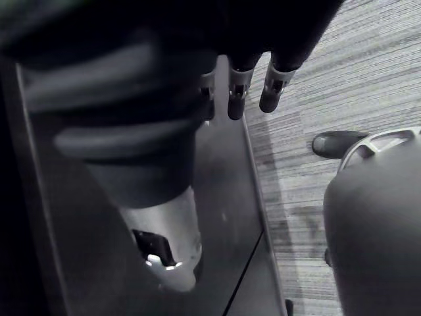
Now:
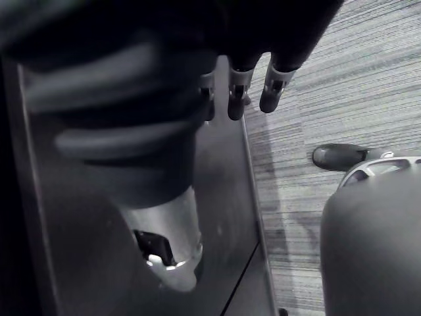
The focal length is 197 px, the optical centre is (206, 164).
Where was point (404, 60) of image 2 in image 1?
[400, 43]
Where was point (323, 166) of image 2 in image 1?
[323, 154]
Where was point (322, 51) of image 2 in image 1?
hidden
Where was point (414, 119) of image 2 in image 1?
[412, 102]
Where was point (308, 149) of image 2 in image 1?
[307, 138]
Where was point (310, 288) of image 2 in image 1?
[315, 277]
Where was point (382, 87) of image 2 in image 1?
[380, 71]
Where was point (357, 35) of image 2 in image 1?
[352, 21]
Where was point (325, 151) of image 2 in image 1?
[324, 139]
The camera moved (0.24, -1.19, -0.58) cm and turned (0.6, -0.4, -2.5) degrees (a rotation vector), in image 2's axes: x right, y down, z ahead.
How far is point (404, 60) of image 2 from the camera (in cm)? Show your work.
Match in image 1: (400, 43)
Lens distortion: too large to triangulate
Depth ≈ 44.7 cm
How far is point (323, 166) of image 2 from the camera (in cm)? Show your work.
Match in image 1: (323, 154)
Lens distortion: small
Corrected for the turn = (323, 154) rotated by (-0.6, 0.4, 2.5) degrees = (325, 161)
Shift in y = 161 - 166 = -5 px, too small to triangulate
Depth ≈ 52.3 cm
